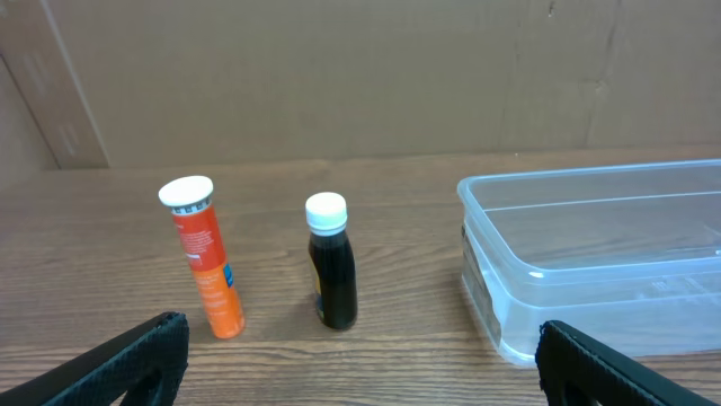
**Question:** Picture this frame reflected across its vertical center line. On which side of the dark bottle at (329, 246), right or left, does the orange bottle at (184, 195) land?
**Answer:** right

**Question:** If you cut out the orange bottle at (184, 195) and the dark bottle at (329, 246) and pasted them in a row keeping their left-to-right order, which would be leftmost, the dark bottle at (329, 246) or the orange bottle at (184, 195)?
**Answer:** the orange bottle

